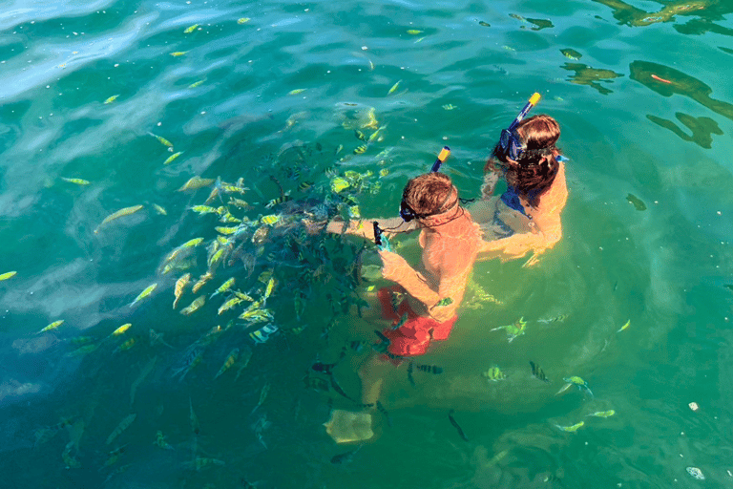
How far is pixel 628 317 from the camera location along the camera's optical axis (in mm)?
4777

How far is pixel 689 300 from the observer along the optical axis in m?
4.83

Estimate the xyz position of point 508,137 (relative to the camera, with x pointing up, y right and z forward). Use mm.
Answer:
(1018, 1344, 4438)

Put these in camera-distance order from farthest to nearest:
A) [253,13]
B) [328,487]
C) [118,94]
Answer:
[253,13] → [118,94] → [328,487]

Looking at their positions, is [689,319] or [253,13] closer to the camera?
[689,319]

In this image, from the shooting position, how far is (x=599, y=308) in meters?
4.90

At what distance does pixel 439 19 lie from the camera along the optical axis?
28.6ft

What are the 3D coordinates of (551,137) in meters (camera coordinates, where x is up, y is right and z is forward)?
(0.95, 1.64, 4.15)

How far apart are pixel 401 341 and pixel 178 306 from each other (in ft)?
7.91

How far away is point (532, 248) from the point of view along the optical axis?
15.6 feet

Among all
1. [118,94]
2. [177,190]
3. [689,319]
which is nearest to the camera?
[689,319]

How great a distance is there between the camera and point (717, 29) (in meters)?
7.90

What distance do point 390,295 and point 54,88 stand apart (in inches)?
270

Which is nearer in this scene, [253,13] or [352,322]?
[352,322]

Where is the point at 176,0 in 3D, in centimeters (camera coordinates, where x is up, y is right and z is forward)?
(500, -391, 960)

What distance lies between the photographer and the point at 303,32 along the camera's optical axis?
8633 mm

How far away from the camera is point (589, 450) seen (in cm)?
394

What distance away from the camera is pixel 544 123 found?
13.7 ft

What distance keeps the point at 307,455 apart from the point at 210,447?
0.84 meters

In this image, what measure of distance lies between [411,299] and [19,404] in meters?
3.81

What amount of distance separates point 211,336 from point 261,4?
7343 millimetres

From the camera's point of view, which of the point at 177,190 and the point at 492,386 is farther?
the point at 177,190

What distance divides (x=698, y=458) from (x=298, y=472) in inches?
129
